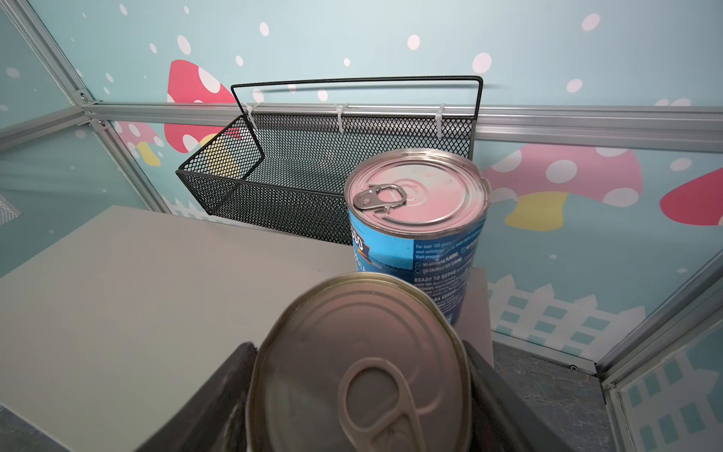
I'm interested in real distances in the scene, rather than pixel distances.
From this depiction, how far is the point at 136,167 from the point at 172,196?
11.5cm

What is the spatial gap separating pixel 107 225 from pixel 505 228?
59.2 centimetres

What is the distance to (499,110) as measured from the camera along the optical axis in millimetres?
299

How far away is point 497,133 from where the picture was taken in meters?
0.300

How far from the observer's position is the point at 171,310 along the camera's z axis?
0.788 ft

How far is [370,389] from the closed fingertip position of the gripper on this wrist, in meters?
0.018

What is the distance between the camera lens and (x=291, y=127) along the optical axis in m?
0.405

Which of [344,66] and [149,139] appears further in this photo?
[149,139]

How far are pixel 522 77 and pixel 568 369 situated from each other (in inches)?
19.73

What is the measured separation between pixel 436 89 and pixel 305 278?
27.7 centimetres

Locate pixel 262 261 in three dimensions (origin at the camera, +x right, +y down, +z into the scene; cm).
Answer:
(-10.0, 4.7, 27.3)

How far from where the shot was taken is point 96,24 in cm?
49.5

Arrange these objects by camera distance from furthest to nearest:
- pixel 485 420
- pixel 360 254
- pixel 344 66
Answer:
pixel 344 66 → pixel 360 254 → pixel 485 420

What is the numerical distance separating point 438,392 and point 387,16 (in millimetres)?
362

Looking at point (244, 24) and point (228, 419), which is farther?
point (244, 24)

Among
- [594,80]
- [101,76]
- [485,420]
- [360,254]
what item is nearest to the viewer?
[485,420]

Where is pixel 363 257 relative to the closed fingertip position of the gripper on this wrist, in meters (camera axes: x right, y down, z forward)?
(0.006, -0.026, 0.063)

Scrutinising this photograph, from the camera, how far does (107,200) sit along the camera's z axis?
708mm

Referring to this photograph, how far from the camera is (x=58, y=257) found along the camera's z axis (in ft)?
1.038

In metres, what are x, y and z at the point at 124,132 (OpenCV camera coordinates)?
(-0.610, -0.205, 0.669)

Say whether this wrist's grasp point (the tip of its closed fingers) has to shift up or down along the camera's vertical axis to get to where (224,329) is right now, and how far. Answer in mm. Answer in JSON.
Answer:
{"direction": "down", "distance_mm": 43}

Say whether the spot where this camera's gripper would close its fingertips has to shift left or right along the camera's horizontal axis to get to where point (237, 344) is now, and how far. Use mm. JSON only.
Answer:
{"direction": "left", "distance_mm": 96}

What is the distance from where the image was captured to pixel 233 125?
0.409 meters

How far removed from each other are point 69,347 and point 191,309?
10.4 centimetres

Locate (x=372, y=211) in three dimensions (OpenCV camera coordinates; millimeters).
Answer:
(9, -2, 142)

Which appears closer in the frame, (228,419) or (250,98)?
(228,419)

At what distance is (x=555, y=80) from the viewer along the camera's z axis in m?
0.280
